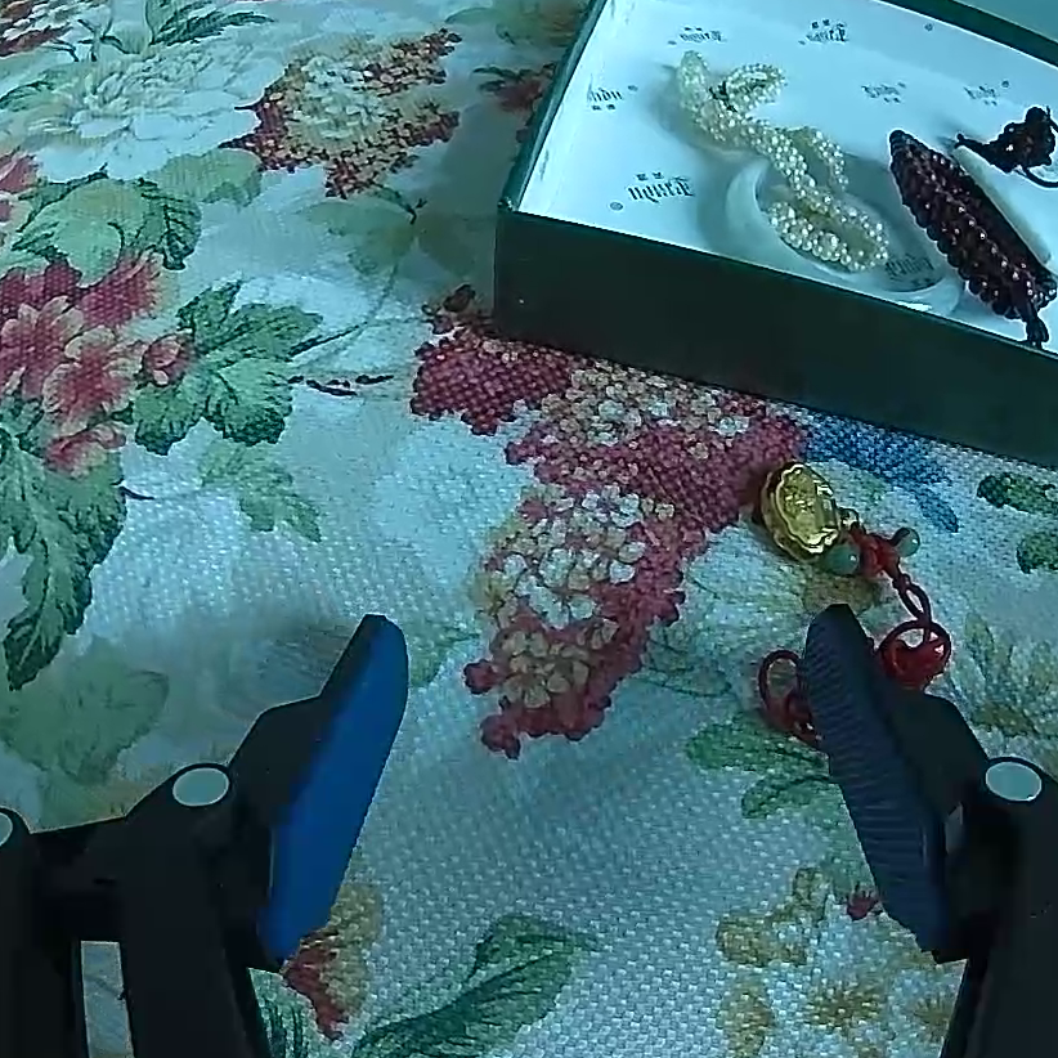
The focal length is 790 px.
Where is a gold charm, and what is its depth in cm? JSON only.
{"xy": [802, 519], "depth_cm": 15.0}
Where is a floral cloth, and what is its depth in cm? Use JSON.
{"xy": [108, 373], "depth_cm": 15.1}
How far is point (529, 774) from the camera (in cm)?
11.9
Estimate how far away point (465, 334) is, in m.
0.171
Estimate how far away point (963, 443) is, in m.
0.172
